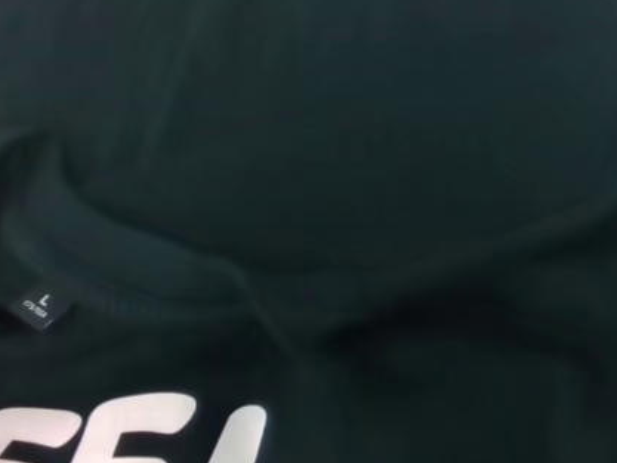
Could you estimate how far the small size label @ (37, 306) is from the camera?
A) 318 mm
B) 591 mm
A
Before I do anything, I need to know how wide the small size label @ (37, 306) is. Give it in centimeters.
1.5 cm
